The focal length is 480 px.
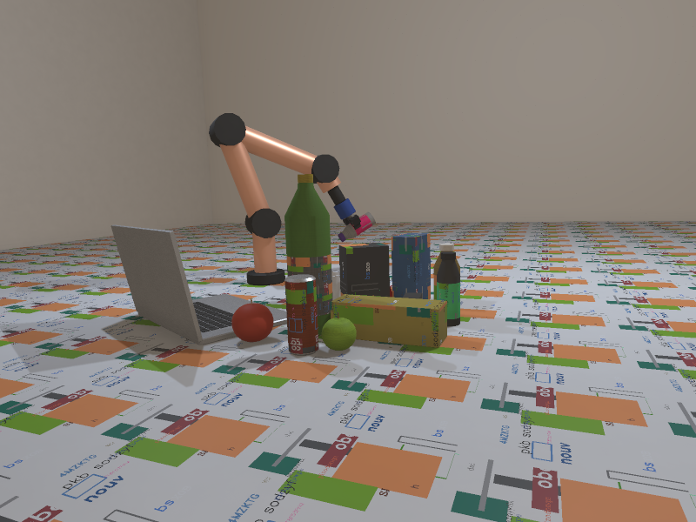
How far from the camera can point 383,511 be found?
1.382 feet

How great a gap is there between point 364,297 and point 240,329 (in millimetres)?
244

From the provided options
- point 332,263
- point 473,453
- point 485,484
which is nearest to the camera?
point 485,484

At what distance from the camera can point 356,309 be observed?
2.932ft

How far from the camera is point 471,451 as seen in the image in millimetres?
511

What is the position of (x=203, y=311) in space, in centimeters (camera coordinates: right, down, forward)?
(-33.5, 11.6, 111.0)

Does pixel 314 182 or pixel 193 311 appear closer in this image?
pixel 193 311

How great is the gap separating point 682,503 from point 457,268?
0.58m

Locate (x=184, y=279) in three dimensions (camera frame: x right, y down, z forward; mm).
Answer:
(-294, 34, 866)

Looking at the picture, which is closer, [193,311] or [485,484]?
[485,484]

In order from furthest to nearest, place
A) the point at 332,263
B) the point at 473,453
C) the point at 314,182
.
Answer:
1. the point at 332,263
2. the point at 314,182
3. the point at 473,453

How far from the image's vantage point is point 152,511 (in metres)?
0.43

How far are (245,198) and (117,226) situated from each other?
43.7 centimetres

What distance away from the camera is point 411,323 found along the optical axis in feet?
2.80

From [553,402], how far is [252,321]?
51.3 cm

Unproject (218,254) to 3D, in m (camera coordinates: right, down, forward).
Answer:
(-0.598, -0.030, 2.224)

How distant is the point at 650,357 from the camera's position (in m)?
0.77

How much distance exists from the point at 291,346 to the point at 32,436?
0.38m

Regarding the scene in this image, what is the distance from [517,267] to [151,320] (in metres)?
1.15

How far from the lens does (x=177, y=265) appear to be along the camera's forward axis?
857 millimetres

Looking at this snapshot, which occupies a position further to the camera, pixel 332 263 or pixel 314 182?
pixel 332 263

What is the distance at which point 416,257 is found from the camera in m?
1.12

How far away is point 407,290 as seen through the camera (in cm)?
113.5
